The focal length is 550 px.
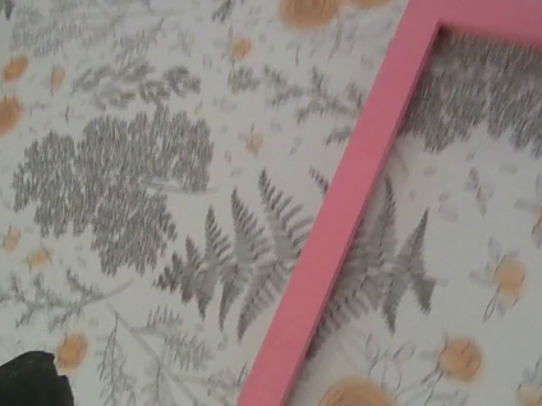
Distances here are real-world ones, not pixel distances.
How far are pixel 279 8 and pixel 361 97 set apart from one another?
8.7 cm

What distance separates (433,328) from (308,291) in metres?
0.061

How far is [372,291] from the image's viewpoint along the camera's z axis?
0.269 metres

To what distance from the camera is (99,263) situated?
342 millimetres

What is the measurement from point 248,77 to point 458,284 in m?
0.174

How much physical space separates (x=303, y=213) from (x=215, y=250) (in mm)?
55

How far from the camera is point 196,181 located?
0.330 m

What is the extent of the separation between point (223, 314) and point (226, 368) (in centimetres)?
2.8

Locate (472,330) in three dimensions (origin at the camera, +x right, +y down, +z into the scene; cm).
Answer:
(9.2, 5.8, 24.6)

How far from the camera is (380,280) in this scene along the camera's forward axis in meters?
0.269

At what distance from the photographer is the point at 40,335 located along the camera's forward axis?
1.131ft

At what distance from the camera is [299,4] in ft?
1.097

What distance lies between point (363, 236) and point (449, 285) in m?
0.049

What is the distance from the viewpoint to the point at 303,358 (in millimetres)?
260

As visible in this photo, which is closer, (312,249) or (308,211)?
(312,249)

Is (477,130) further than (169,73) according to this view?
No

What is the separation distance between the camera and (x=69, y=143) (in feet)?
1.243

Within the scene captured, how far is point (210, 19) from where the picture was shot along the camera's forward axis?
1.182 feet

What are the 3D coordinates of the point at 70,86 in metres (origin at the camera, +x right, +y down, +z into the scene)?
(-0.139, -0.082, 0.394)

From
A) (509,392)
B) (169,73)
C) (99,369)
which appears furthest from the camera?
(169,73)

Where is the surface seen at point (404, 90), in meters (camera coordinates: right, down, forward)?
(0.070, -0.059, 0.279)

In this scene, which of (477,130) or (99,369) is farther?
(99,369)

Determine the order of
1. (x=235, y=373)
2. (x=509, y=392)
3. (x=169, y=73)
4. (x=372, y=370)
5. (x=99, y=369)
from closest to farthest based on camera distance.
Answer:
1. (x=509, y=392)
2. (x=372, y=370)
3. (x=235, y=373)
4. (x=99, y=369)
5. (x=169, y=73)
